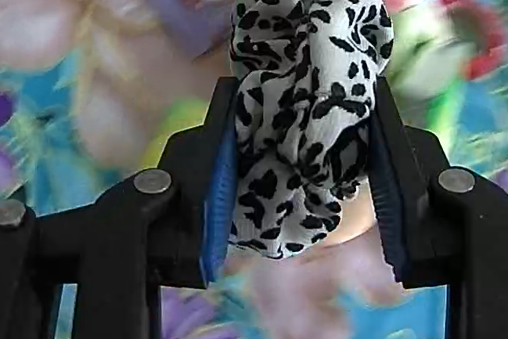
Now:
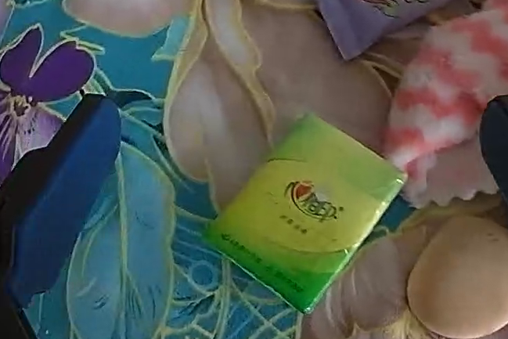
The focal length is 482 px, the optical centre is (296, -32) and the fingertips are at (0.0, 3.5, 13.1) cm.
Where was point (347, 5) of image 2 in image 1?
[189, 17]
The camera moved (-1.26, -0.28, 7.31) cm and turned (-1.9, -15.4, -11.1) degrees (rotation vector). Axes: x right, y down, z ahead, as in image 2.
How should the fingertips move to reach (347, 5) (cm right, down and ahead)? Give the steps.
Same point in image 1: (189, 17)
Lens distortion: too large to triangulate
Depth ~ 21.0 cm
Right of the camera = (x - centre x) * depth / focal length = (347 - 296) * 21.0 / 482 = 2.2 cm
Down from the camera = (y - centre y) * depth / focal length = (5 - (-32)) * 21.0 / 482 = 1.6 cm
From the fingertips = (right, down, depth) - fingertips = (2.2, 1.6, 21.0) - (0.0, 3.5, 13.1) = (2.2, -1.9, 7.9) cm
Between the fingers? no
